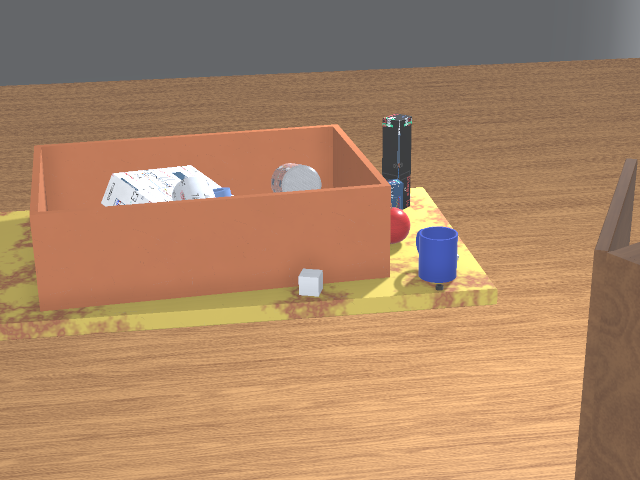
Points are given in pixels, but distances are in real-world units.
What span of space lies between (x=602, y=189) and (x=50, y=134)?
2.670m

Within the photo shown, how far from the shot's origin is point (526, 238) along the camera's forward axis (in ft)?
13.603

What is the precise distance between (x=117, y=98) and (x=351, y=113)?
4.379 ft

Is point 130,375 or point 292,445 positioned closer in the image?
point 292,445

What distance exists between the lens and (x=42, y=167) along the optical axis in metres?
2.124

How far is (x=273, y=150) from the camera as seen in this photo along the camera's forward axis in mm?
2245

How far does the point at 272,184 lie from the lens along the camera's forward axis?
210.5 cm

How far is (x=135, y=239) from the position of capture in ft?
6.038

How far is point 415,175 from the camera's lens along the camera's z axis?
4853mm

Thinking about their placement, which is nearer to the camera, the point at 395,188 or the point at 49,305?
the point at 49,305

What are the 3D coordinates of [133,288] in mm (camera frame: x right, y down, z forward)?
(-312, 81, 1871)

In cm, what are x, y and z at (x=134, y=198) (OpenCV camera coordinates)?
(-32.8, -7.3, 197.3)

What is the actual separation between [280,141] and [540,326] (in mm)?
1507

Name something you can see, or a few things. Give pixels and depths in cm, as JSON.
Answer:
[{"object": "box", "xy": [397, 151], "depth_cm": 222.7}, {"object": "mug", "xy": [437, 254], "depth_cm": 192.2}]

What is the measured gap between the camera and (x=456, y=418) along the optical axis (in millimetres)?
2949

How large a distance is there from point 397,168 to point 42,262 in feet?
2.493

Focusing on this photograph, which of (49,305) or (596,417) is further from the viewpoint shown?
(49,305)

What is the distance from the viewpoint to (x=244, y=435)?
9.454 feet
